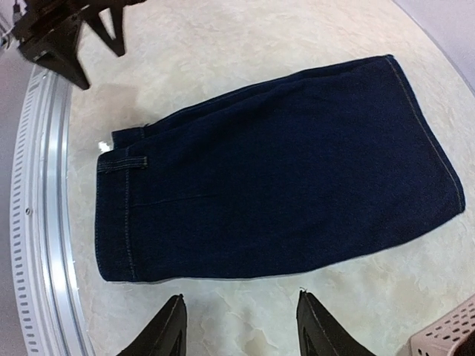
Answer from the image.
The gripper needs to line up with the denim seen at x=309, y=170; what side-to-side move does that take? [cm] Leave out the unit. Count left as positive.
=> -7.6
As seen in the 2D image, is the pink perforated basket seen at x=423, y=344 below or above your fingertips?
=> below
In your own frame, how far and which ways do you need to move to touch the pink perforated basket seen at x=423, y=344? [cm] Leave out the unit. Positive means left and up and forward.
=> -19.2, -14.5, 2.2
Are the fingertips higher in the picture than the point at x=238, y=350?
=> yes
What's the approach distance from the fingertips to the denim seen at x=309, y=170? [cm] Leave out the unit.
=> 18.2
